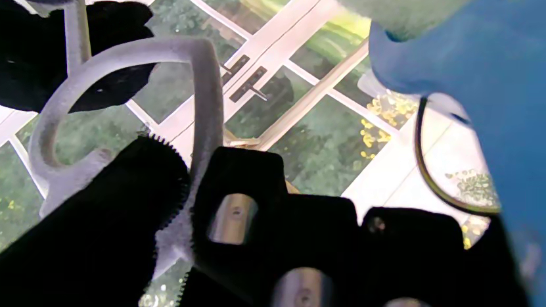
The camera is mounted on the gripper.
| far object the point at column 288, row 65 vs the point at column 534, row 300 | The point at column 288, row 65 |
| the point at column 281, row 134 depth from viewpoint | 511 mm |
| the point at column 244, row 129 depth | 524 mm |
